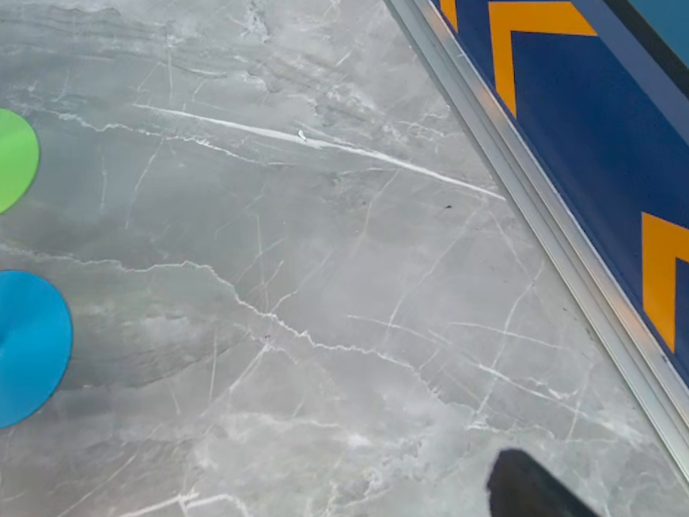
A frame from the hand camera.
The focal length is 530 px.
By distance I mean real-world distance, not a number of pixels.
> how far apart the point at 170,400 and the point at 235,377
about 3.4 centimetres
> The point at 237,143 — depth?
about 31.9 centimetres
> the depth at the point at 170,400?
about 26.6 centimetres
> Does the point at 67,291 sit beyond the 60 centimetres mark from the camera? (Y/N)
N
